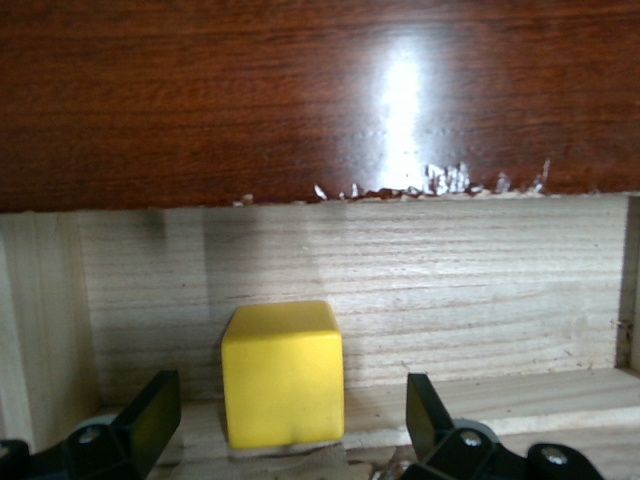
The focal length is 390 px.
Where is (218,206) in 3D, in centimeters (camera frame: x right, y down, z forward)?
(-3.0, -1.0, 11.2)

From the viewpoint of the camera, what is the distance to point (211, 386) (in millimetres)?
208

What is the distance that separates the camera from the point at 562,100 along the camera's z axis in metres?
0.119

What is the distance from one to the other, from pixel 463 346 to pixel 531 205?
87mm

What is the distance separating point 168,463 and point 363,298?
0.119 metres

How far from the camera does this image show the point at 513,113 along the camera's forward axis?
0.386ft

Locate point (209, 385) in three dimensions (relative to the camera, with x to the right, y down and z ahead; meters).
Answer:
(-0.061, 0.078, 0.208)

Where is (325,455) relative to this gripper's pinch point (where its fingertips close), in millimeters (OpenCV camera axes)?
(12, 33, 4)

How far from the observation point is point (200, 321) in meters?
0.204

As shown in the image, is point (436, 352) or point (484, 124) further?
point (436, 352)

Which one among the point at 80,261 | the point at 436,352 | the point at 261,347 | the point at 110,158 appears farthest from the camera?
the point at 436,352

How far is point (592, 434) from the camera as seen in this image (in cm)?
18.4

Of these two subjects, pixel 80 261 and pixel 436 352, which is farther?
pixel 436 352

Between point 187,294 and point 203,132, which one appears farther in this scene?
point 187,294

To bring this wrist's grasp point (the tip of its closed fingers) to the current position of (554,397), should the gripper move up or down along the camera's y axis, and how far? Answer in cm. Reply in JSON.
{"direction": "down", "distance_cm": 2.2}

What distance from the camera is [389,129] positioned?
115 millimetres

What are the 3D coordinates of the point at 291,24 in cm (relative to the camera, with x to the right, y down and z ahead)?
(-0.9, -6.2, 10.9)

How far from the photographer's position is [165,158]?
4.31 inches

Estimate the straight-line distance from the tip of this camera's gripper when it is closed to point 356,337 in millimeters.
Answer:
57

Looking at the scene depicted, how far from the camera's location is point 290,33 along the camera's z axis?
109 millimetres

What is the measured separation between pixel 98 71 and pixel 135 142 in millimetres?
21

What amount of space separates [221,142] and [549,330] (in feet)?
0.692

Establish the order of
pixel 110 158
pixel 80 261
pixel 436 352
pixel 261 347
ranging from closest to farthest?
1. pixel 110 158
2. pixel 261 347
3. pixel 80 261
4. pixel 436 352

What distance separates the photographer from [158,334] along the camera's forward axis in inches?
7.98

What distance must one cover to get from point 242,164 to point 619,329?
24.1 centimetres

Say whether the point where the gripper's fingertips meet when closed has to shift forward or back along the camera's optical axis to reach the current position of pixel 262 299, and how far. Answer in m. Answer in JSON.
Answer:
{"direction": "forward", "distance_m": 0.041}

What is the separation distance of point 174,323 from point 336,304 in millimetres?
86
